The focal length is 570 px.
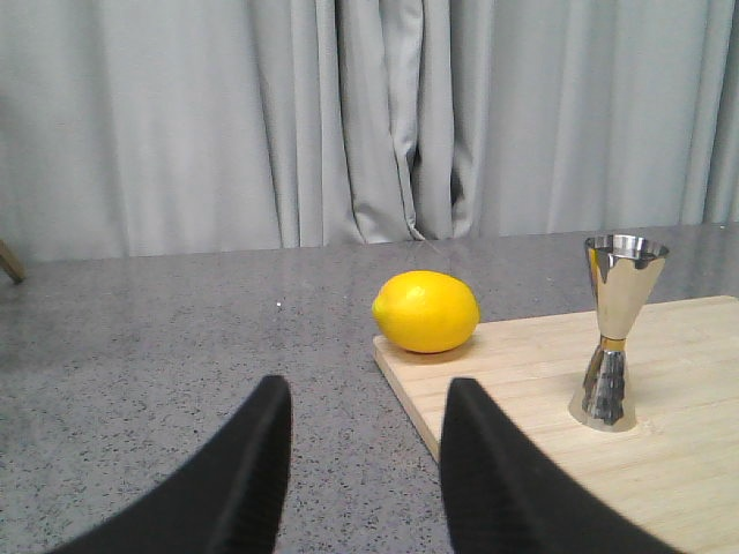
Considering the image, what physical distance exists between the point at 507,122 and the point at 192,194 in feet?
1.49

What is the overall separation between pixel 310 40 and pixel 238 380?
17.37 inches

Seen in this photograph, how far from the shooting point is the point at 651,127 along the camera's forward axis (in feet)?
2.86

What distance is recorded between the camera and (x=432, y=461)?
35.5 centimetres

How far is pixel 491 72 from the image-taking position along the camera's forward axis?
0.77m

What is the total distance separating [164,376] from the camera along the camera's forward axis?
45.3 cm

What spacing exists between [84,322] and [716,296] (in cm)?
65.8

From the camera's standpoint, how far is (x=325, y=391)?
1.415 feet

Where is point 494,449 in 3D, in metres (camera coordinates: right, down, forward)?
(0.019, 0.030, 0.088)

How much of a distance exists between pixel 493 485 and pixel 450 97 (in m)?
0.72

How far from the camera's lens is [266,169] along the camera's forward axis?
0.76 meters

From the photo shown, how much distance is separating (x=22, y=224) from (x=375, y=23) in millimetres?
497

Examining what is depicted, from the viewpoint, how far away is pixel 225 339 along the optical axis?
516mm

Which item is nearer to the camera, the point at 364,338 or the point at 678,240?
the point at 364,338

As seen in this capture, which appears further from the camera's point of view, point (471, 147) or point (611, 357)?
point (471, 147)

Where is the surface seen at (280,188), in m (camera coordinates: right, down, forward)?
(-0.122, -0.088, 0.772)

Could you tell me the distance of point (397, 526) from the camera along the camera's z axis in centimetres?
30.4

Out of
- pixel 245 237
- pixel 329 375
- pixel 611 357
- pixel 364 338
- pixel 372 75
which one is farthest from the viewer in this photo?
pixel 245 237

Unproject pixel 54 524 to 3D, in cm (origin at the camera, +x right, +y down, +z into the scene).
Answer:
(-16.7, 14.4, 30.5)

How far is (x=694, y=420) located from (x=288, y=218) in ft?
1.79

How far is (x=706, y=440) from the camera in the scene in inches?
13.73

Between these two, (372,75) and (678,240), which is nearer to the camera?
(372,75)

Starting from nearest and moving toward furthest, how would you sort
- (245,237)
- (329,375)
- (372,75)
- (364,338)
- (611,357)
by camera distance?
1. (611,357)
2. (329,375)
3. (364,338)
4. (372,75)
5. (245,237)
